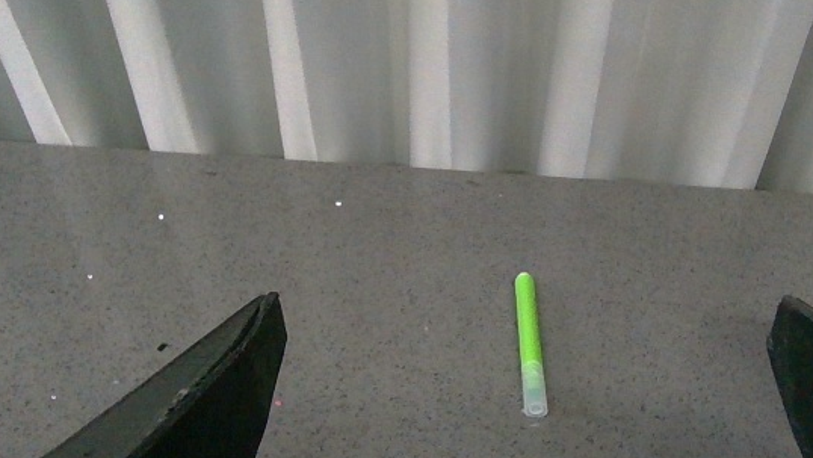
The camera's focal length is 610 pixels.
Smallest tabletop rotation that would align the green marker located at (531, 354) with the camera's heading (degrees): 6
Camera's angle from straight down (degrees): 55
